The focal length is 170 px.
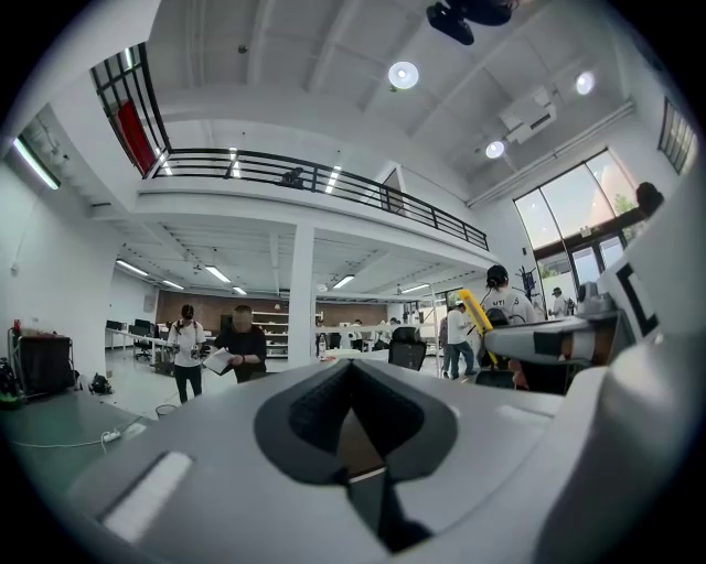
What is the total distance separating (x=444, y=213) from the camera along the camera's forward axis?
3.31m

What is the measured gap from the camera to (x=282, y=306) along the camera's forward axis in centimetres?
587.7

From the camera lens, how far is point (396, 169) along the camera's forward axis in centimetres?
349.9

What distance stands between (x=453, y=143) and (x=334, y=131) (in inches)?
134.13

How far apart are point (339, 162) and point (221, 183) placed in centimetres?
423.4

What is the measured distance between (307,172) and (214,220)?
147.9 cm

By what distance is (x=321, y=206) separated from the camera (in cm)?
185.1

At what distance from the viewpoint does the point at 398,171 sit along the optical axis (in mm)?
3452

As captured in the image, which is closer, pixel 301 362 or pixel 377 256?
pixel 301 362

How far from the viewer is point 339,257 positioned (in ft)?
10.85

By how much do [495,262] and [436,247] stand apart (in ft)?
8.71

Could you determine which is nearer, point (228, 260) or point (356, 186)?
point (356, 186)

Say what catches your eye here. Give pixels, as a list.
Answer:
- yellow utility knife (475,315)

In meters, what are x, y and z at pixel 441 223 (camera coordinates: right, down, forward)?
(2.016, -1.295, 3.225)

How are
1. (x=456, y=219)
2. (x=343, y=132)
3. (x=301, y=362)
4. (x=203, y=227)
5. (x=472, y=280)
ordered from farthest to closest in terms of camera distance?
(x=472, y=280) → (x=456, y=219) → (x=343, y=132) → (x=203, y=227) → (x=301, y=362)

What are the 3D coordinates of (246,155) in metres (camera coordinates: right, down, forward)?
(-1.497, -1.856, 1.844)

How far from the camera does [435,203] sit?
12.186 ft

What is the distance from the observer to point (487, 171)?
3.96 meters
